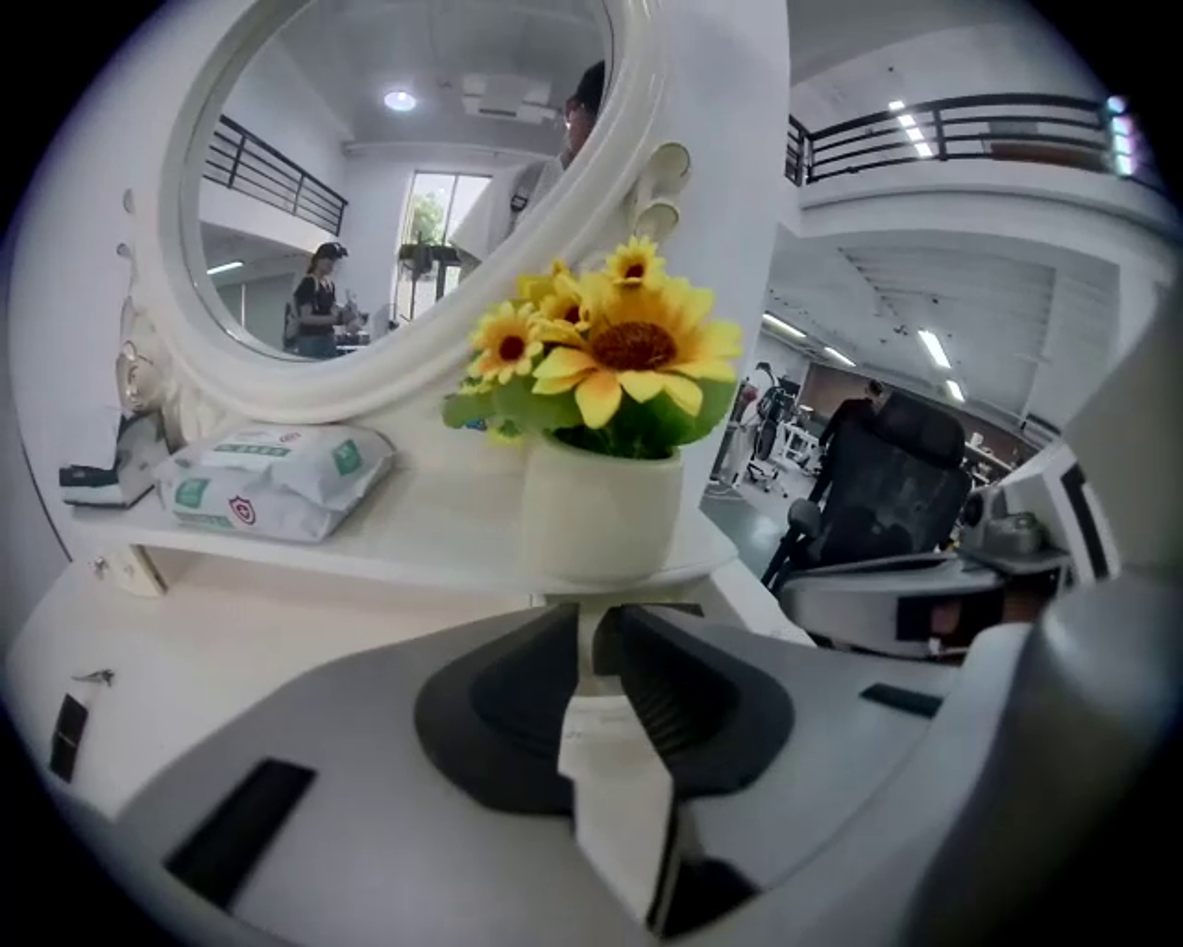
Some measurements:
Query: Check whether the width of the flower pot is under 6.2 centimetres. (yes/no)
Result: no
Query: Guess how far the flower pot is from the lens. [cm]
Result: 14.0 centimetres
